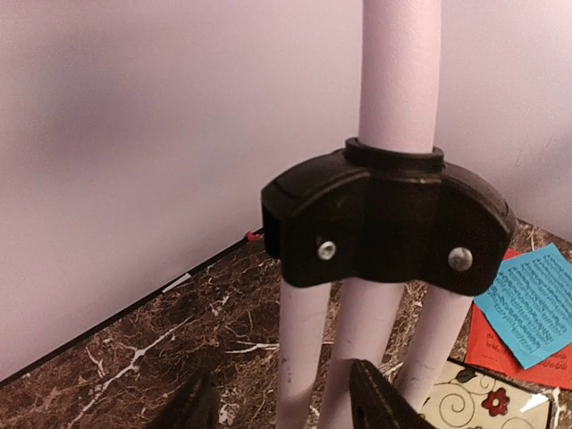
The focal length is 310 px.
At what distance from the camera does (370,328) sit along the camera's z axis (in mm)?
79

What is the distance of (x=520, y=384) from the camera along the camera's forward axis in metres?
0.270

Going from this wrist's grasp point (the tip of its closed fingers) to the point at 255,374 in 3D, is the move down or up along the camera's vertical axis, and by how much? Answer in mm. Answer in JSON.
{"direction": "down", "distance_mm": 152}

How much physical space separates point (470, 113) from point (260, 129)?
532mm

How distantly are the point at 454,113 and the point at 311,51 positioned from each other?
40.7 centimetres

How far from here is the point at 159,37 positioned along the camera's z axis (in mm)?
364

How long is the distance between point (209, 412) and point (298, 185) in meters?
0.058

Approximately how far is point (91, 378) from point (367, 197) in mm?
471

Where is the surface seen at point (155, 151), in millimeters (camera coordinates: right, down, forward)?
(-186, -97, 432)

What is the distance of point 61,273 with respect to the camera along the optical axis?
0.379m

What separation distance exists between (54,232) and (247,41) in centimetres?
43.1

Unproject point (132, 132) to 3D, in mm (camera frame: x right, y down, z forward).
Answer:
(-209, -119, 397)

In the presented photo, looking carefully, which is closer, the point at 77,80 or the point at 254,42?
the point at 77,80

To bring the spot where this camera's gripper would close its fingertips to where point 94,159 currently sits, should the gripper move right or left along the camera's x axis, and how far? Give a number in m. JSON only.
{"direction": "left", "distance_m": 0.258}

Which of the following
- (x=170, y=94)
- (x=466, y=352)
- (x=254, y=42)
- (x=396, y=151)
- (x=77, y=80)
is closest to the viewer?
(x=396, y=151)

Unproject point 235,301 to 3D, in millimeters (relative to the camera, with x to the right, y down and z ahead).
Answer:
(-68, 135, 470)

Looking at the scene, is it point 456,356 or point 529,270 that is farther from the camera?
point 529,270

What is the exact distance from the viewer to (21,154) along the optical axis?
0.957ft

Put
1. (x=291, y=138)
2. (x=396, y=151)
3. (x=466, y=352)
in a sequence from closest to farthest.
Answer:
(x=396, y=151)
(x=466, y=352)
(x=291, y=138)

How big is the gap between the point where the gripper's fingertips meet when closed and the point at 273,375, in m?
0.305

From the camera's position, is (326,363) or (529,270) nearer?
(326,363)

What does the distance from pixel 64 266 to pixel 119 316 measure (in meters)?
0.132

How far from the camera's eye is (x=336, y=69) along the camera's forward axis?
640 mm

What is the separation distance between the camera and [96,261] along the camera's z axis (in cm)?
41.8

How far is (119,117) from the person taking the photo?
0.373 metres

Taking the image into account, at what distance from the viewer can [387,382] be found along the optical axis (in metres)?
0.072

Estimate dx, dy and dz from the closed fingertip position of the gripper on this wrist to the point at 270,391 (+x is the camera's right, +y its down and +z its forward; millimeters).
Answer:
(-12, 164, 248)
